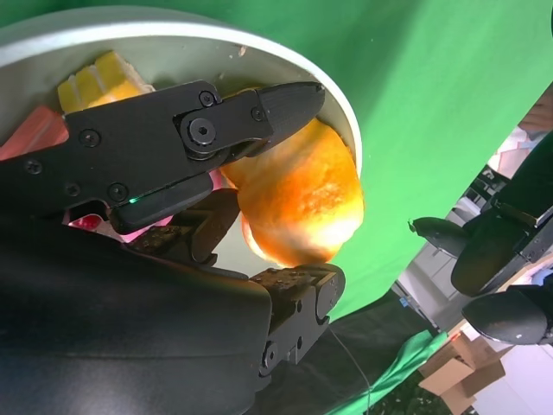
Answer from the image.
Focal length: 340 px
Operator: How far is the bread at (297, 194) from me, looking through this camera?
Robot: About 150 mm from the camera.
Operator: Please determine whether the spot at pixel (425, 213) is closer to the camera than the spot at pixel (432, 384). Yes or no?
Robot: Yes
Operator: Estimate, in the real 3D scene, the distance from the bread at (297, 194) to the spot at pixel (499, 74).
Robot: About 332 mm, straight-line.
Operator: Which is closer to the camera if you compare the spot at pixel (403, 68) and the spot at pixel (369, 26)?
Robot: The spot at pixel (369, 26), it seems.
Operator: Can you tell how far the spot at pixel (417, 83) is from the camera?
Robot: The camera is 295 mm from the spot at pixel (417, 83).
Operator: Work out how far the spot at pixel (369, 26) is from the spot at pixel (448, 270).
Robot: My estimate is 1907 mm.
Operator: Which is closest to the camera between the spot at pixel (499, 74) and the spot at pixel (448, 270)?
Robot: It looks like the spot at pixel (499, 74) is nearer.
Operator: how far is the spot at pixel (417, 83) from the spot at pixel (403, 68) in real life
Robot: 31 mm or so.
